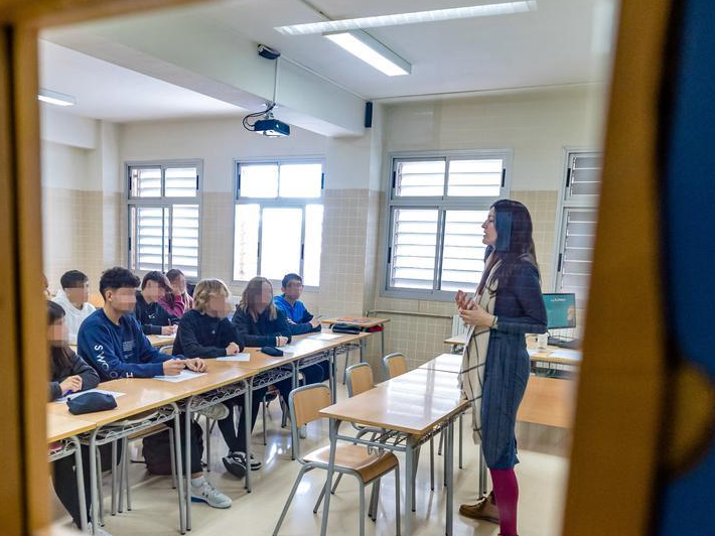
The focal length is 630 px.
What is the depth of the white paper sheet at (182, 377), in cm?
383.2
